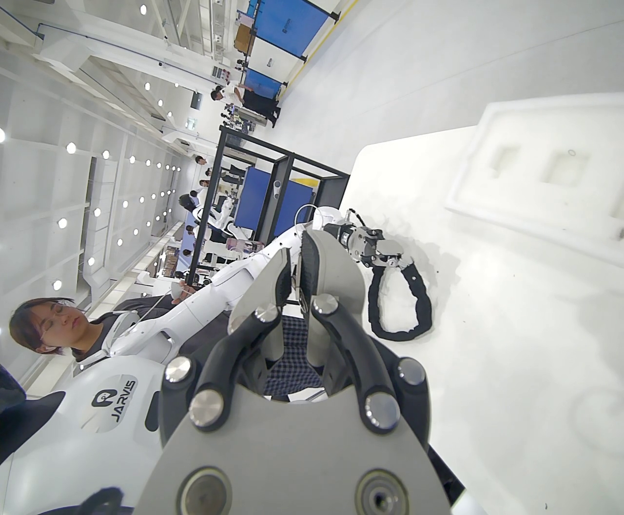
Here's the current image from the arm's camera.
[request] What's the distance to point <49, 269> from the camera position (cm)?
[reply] Approx. 431 centimetres
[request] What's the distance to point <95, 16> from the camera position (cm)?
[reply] Approx. 335 centimetres
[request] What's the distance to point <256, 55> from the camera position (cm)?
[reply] Approx. 518 centimetres
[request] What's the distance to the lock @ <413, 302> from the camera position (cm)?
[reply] Approx. 52 centimetres
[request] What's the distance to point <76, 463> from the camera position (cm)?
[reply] Approx. 26 centimetres
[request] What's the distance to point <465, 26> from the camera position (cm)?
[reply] Approx. 134 centimetres
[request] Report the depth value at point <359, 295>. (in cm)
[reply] Approx. 10 centimetres
